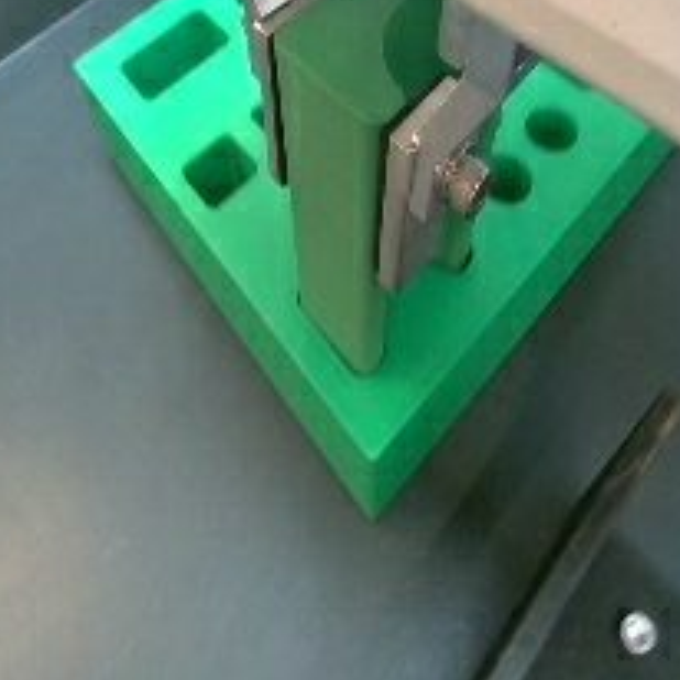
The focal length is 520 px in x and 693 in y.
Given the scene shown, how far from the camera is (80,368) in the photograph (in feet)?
0.802

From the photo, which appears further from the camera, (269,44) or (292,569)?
(292,569)

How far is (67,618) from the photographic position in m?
0.198

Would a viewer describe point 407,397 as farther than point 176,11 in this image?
No

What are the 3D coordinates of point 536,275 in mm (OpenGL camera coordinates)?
(77, 19, -204)

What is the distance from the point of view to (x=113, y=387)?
23.9 centimetres

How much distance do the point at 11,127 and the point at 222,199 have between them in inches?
7.03

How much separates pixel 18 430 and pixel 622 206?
30.0 cm

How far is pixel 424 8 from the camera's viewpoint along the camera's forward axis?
0.416 ft

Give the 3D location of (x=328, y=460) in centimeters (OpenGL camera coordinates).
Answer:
(-0.5, -3.8, -21.6)

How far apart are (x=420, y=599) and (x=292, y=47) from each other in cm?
15.3

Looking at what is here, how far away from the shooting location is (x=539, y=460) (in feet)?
0.711

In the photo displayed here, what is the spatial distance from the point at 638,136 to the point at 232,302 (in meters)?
0.181

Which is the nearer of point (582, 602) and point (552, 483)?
point (582, 602)

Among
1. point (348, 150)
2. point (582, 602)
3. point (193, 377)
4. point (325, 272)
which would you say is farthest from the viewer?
point (193, 377)

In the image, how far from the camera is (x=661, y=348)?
0.769 ft

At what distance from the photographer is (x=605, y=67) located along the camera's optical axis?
6.8 cm

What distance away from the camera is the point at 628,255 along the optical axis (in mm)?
255

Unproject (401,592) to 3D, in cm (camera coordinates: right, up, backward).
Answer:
(2.3, -7.2, -19.8)

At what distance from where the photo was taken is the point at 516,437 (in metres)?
0.221

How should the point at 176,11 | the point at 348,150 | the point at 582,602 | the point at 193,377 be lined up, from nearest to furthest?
the point at 348,150
the point at 582,602
the point at 193,377
the point at 176,11

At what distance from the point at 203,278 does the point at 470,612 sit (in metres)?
0.161

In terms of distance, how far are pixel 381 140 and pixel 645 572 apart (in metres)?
0.165
